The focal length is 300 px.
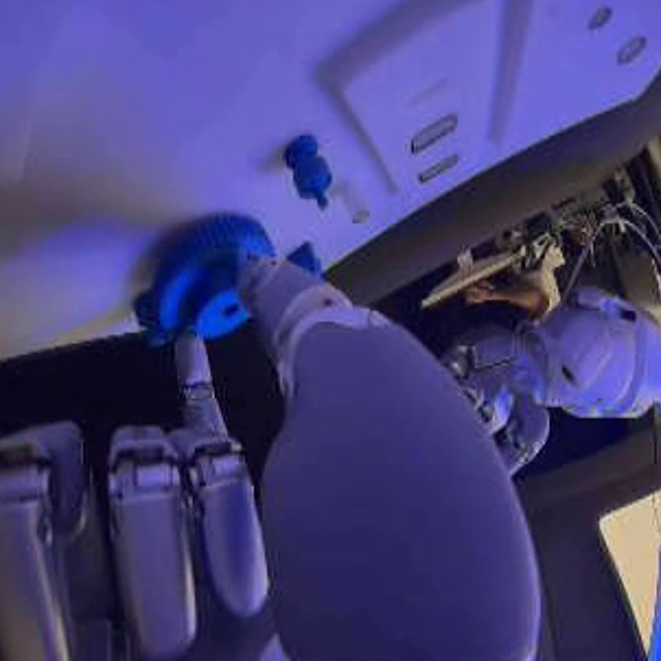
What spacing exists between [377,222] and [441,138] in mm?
94

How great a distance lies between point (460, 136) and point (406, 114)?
5.0cm

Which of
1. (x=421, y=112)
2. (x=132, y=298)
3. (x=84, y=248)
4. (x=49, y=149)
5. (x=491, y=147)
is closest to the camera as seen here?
(x=49, y=149)

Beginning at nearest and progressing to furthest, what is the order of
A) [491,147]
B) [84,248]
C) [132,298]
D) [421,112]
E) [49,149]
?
[49,149], [84,248], [421,112], [132,298], [491,147]

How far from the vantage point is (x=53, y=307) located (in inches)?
3.58

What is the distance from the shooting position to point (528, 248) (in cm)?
136.9

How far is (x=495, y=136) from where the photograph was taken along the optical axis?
0.153 m

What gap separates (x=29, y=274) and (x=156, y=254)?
0.054 metres

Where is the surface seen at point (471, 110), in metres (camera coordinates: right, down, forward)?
(0.065, -0.080, 0.117)

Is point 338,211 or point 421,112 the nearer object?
point 421,112

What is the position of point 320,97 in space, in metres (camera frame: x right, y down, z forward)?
(-0.001, -0.061, 0.088)

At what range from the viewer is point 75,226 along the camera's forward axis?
7.0cm

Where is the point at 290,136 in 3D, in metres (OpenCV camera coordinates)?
(-0.012, -0.056, 0.099)

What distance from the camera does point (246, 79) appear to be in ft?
0.225

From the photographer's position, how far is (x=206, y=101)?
68 millimetres

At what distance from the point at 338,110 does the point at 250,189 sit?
42mm

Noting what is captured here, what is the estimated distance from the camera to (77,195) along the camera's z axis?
0.063 m

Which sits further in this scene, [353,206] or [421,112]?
[353,206]

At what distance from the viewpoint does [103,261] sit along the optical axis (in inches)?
3.70

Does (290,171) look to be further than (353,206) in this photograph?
No

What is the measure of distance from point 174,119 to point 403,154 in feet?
0.327

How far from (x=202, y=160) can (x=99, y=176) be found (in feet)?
0.107

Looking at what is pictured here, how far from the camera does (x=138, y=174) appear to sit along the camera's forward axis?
2.90 inches
